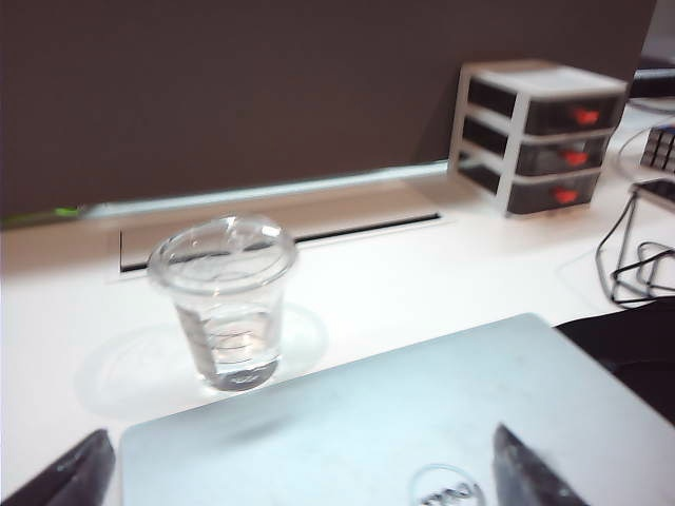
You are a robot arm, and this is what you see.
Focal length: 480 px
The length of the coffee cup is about 117 mm.
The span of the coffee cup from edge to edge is 76 mm.
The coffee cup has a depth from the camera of 288 mm.
